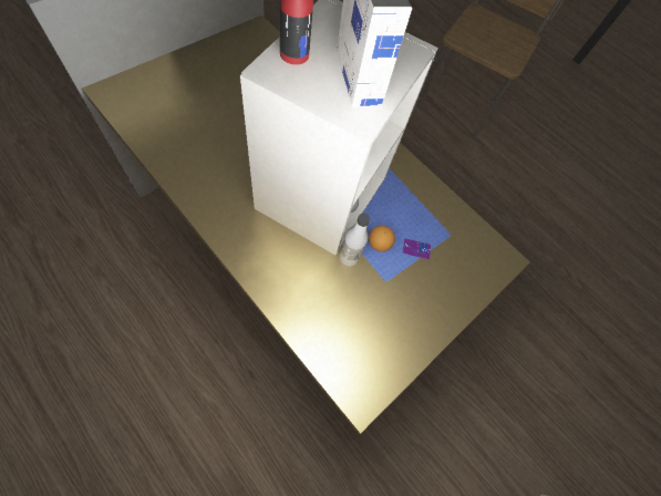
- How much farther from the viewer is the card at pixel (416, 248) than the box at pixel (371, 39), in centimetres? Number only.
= 57.4
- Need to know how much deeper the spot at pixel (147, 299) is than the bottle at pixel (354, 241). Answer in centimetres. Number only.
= 67.8
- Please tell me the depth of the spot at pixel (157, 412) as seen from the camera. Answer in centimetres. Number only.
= 151.7
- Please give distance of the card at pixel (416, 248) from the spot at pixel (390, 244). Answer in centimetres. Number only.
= 11.8
